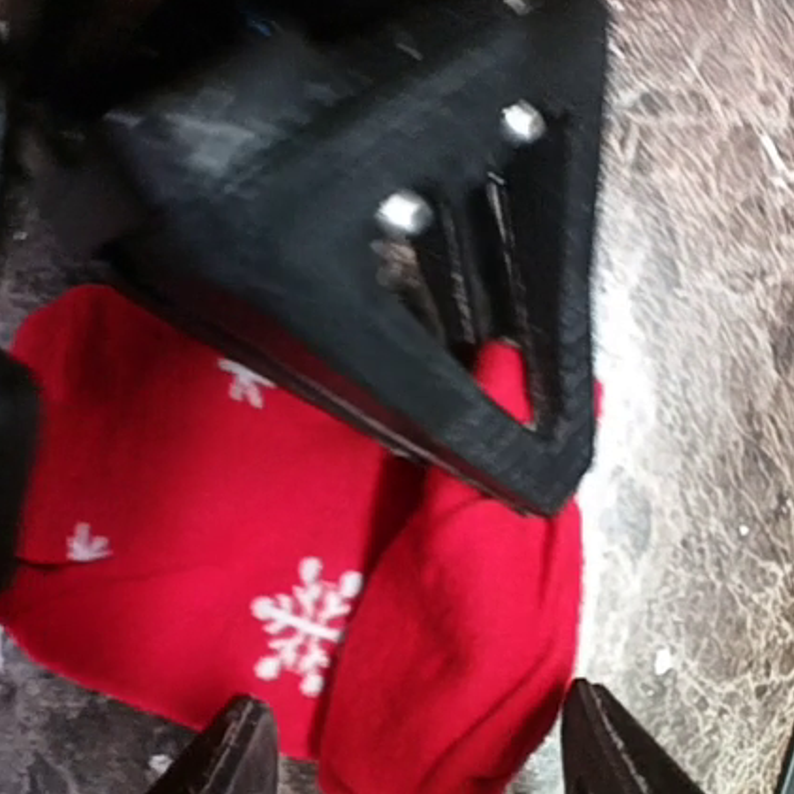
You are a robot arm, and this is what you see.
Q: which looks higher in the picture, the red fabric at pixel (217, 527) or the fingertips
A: the red fabric at pixel (217, 527)
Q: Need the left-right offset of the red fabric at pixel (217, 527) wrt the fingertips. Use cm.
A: left: 3.6cm
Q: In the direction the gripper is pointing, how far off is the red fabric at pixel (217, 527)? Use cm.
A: 3.0cm
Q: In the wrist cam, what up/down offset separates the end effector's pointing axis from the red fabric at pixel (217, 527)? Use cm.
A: up: 1.4cm
